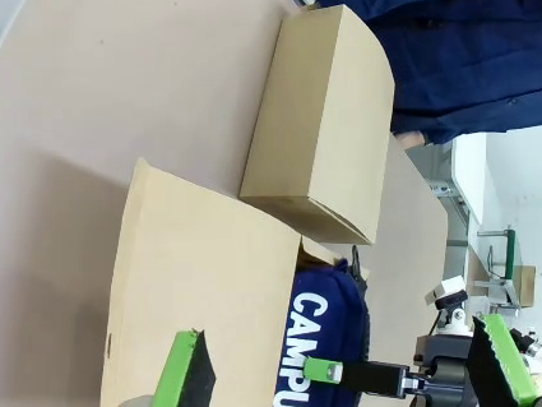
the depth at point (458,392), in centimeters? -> 39.4 cm
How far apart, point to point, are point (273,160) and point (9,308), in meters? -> 0.289 m
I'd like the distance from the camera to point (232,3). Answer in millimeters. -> 473 mm
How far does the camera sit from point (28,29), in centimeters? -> 28.8 cm
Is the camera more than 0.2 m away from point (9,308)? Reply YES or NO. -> YES
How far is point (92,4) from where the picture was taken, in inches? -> 13.0 in
